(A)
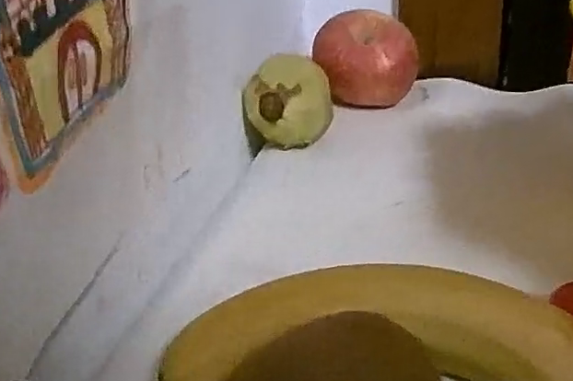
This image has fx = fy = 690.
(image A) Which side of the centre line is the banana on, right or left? right
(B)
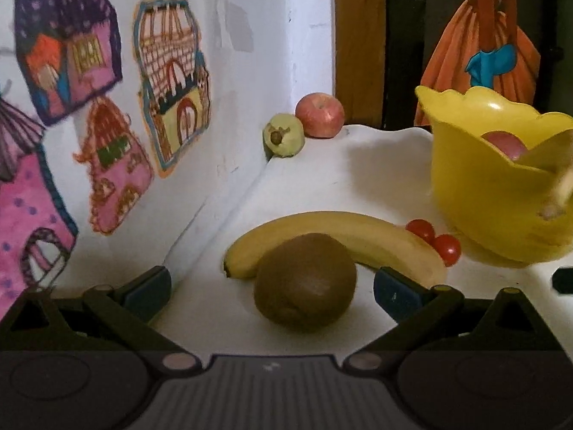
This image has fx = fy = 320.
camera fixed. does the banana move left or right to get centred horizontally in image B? left
